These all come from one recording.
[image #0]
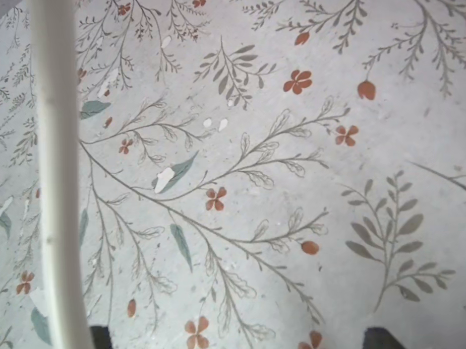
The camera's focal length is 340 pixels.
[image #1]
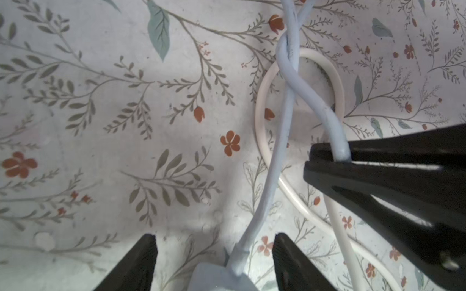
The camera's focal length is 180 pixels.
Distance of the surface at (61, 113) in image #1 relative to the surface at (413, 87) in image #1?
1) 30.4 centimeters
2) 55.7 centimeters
1)
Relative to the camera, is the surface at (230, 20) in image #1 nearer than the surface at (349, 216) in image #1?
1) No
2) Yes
2)
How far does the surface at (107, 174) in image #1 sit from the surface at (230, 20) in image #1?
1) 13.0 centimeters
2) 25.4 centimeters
1)
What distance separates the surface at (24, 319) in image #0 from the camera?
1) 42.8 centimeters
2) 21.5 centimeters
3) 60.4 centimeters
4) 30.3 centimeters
2)
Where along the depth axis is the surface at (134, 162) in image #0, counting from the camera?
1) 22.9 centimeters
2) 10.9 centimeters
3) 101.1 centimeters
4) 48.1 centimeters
1)
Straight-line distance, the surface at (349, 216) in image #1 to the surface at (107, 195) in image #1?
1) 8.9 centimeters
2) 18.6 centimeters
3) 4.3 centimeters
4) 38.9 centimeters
2)
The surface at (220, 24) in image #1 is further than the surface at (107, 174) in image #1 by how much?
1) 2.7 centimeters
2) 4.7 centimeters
1)
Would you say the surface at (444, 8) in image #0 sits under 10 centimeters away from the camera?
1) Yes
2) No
2)
